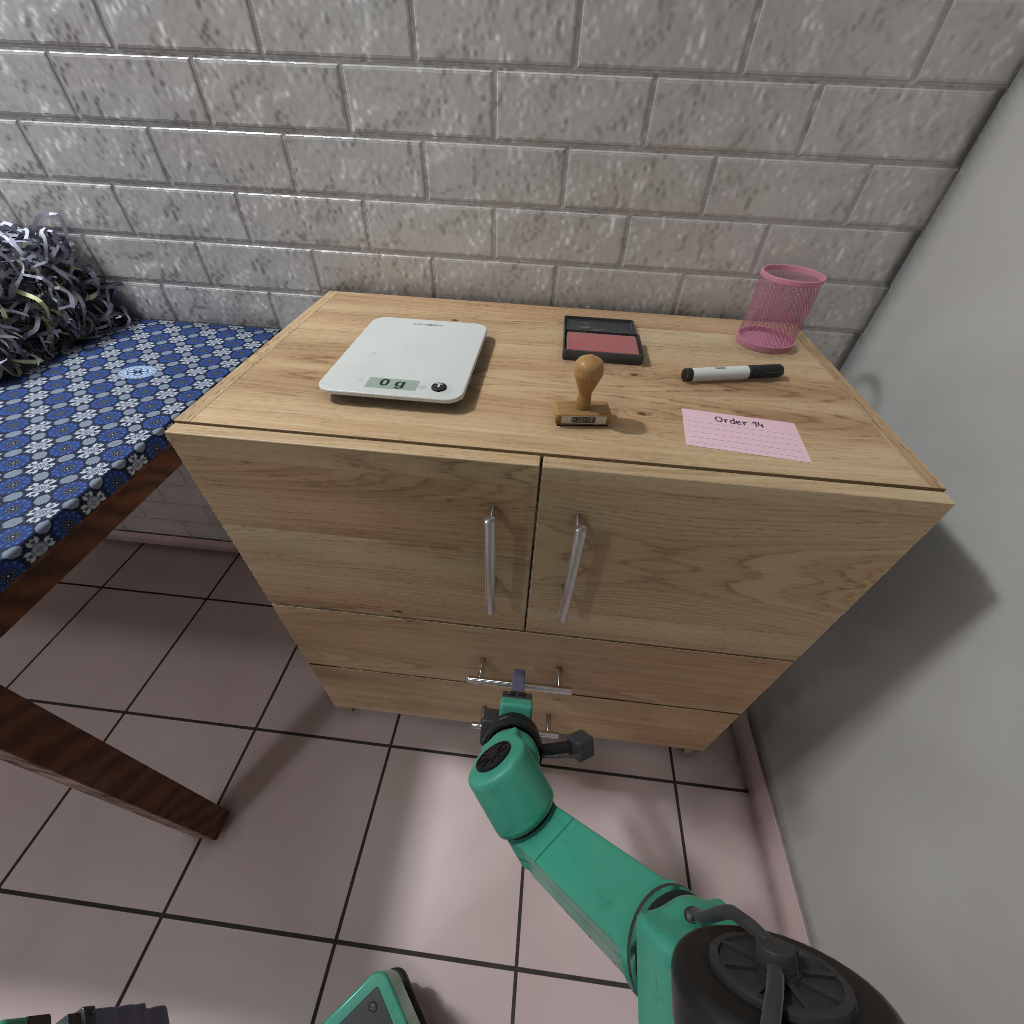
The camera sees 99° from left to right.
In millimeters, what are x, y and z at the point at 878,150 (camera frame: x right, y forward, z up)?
(485, 578, 479)

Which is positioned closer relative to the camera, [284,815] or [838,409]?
[838,409]

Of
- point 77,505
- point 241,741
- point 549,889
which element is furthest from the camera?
point 241,741

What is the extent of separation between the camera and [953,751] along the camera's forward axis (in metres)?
0.519

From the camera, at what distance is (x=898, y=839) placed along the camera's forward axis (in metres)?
0.580

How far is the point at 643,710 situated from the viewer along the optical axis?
0.810m

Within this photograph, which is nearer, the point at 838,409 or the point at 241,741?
the point at 838,409

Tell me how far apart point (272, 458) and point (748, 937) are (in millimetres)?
524

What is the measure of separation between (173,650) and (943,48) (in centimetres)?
175.7

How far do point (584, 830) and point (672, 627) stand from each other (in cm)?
30.6

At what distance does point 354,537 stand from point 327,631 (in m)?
0.268

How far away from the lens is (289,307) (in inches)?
31.82

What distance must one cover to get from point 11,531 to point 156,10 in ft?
2.207

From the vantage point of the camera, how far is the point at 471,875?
2.709 feet

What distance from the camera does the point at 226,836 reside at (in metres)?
0.856

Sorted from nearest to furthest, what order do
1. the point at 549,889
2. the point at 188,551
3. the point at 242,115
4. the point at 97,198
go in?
the point at 549,889 → the point at 242,115 → the point at 97,198 → the point at 188,551

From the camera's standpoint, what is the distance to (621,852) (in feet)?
1.102

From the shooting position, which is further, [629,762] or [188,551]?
[188,551]

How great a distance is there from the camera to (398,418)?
488 millimetres

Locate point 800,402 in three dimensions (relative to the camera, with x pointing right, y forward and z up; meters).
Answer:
(0.358, 0.542, 0.136)

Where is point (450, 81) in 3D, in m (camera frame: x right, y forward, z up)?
(-0.081, 0.575, 0.567)

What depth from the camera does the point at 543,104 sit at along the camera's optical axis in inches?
22.89

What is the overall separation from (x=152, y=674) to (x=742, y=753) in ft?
4.646
